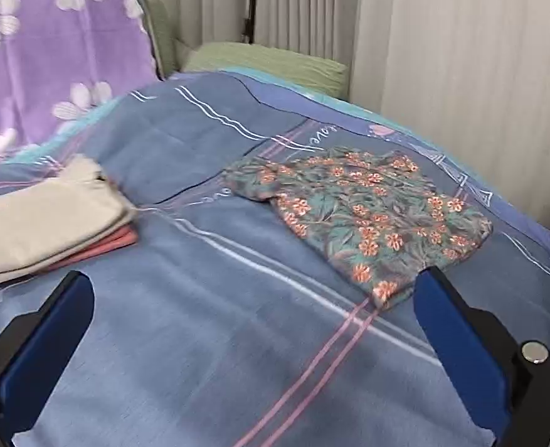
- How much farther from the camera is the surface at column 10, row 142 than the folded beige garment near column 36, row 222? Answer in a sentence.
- From the camera, the surface at column 10, row 142 is more distant than the folded beige garment near column 36, row 222 by 44.7 centimeters.
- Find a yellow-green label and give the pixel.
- No yellow-green label in view, so I can't say.
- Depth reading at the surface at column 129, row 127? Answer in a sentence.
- The camera sees the surface at column 129, row 127 at a depth of 74.5 centimeters.
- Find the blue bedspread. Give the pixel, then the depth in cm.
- column 236, row 357, 30.6 centimeters
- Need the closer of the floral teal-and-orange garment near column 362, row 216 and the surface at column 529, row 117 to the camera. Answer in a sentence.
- Depth-wise, of the floral teal-and-orange garment near column 362, row 216 and the surface at column 529, row 117, the nearer is the floral teal-and-orange garment near column 362, row 216.
